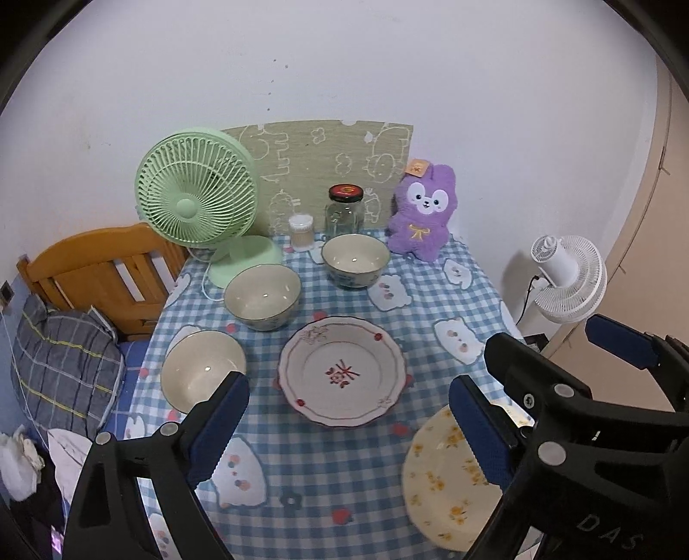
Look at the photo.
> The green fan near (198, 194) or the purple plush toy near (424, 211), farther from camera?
The purple plush toy
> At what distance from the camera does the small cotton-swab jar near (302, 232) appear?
54.6cm
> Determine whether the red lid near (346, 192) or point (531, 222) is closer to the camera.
The red lid near (346, 192)
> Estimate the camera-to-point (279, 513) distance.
23.6cm
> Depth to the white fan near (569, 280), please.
56.7cm
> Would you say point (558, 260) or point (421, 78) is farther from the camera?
Point (558, 260)
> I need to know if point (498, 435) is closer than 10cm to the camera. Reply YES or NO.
YES
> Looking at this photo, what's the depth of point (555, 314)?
59.6cm
